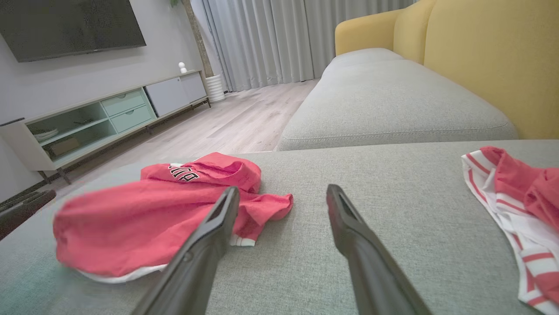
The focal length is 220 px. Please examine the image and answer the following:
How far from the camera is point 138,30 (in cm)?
224.3

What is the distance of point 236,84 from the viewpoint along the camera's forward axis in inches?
148.92

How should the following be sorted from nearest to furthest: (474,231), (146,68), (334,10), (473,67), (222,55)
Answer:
(474,231), (473,67), (146,68), (334,10), (222,55)

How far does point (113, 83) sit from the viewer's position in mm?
2107

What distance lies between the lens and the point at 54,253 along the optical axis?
270 mm

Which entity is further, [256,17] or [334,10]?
[256,17]

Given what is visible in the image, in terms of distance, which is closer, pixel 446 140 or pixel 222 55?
pixel 446 140

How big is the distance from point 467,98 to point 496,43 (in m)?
0.181

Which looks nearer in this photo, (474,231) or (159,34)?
(474,231)

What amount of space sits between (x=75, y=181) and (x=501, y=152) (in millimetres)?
2218

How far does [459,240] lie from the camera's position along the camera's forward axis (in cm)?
17.2

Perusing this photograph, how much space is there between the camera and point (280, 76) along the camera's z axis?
3.537m

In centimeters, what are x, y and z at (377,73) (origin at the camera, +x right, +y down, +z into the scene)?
(41.0, -42.2, 88.9)

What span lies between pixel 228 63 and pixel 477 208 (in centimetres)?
408.9

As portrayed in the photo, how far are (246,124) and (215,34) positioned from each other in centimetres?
248.1

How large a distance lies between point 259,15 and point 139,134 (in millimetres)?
2427

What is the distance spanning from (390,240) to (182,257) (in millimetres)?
174

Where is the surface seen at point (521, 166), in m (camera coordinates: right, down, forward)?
(0.220, -0.008, 0.185)

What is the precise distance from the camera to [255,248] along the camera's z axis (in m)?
0.206

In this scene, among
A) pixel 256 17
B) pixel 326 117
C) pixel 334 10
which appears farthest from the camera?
pixel 256 17

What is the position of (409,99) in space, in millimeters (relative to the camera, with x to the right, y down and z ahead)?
(336, -195, 551)

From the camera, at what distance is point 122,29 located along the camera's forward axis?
2088 millimetres

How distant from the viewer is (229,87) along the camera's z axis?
3.851 meters
